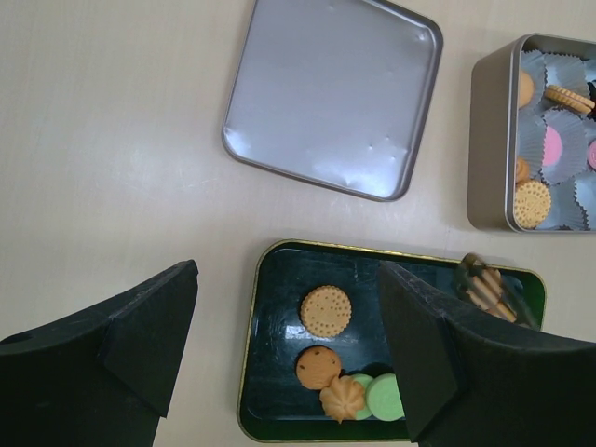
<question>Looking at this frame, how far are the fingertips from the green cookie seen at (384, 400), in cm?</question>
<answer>25.7 centimetres.</answer>
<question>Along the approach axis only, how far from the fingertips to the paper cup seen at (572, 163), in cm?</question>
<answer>21.7 centimetres.</answer>
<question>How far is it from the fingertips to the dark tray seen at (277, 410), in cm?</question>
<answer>24.6 centimetres.</answer>
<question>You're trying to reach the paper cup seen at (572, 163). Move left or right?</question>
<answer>Right.</answer>
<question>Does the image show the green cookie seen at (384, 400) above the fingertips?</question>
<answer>No.</answer>
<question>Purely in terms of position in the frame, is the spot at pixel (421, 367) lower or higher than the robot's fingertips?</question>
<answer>Lower.</answer>
